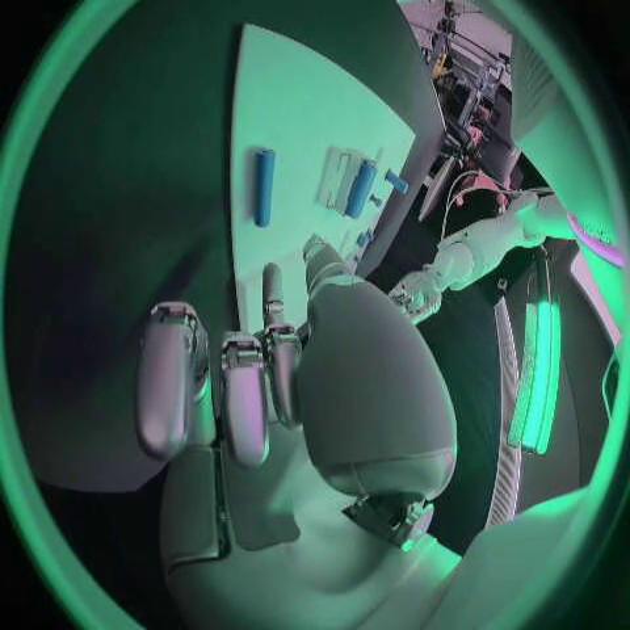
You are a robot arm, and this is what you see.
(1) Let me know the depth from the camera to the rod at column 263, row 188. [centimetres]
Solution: 11.2
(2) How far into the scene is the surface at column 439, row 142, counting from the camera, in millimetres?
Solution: 410
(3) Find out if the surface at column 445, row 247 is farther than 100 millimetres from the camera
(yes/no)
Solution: yes
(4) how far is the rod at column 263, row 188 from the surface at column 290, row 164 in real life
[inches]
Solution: 1.7
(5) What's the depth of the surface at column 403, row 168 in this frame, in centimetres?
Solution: 32.6
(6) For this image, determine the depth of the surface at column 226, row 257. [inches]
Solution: 5.8
